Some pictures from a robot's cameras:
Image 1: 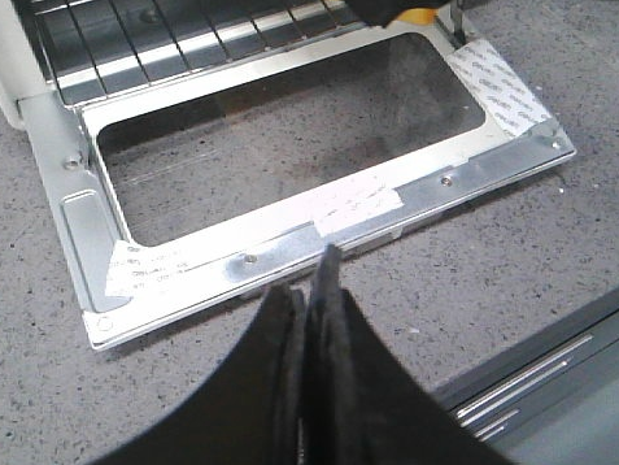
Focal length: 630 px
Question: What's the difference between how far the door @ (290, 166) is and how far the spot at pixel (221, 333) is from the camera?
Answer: 2.3 inches

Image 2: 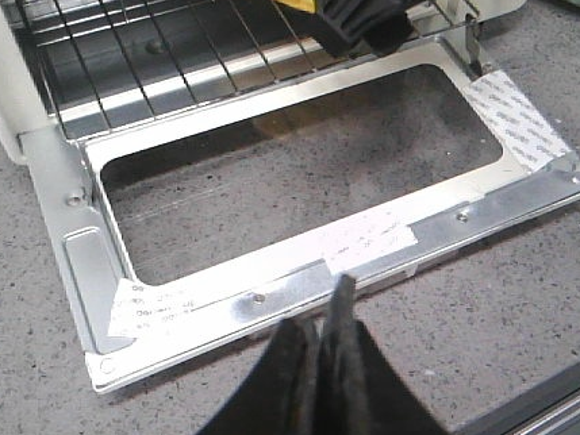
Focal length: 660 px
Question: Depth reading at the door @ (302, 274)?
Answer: 13.2 inches

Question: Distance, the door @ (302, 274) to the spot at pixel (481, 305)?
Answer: 4.1 inches

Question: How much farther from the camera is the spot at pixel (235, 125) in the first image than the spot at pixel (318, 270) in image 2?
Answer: 3.2 inches

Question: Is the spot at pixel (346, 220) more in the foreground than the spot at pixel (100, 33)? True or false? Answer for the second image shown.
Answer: true

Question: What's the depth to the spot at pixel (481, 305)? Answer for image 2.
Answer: 14.2 inches

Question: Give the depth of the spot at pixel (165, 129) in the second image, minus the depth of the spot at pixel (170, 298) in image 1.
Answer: 3.0 inches

